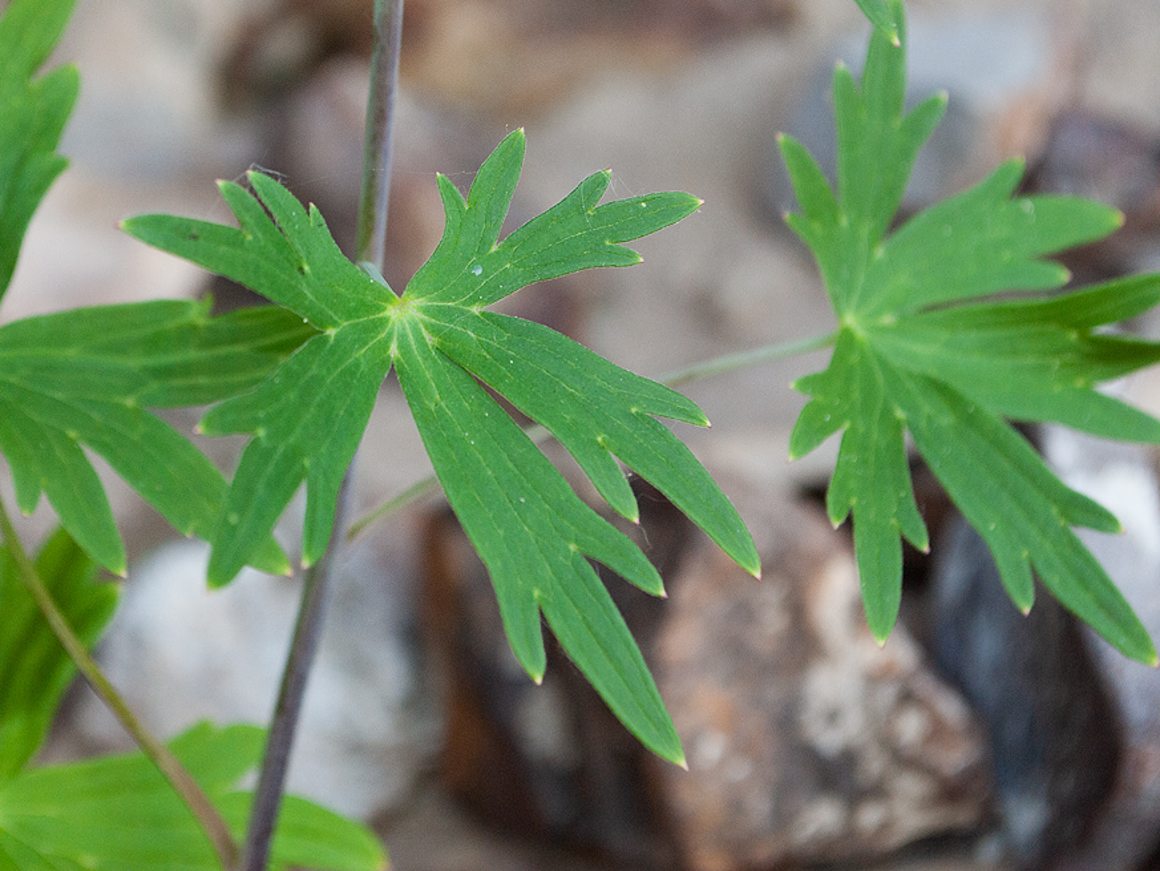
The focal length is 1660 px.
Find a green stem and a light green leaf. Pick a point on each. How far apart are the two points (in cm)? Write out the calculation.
Green stem: pixel (667, 379), depth ≈ 19.3 cm
Light green leaf: pixel (456, 408), depth ≈ 17.4 cm
Offset across the image ≈ 2.5 cm
Depth offset = 19.3 - 17.4 = 1.9 cm
Distance = √(offset across the image² + depth offset²) = √(2.5² + 1.9²) = 3.1 cm
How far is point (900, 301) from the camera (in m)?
0.201
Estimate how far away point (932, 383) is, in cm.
19.6
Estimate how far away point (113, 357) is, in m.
0.195
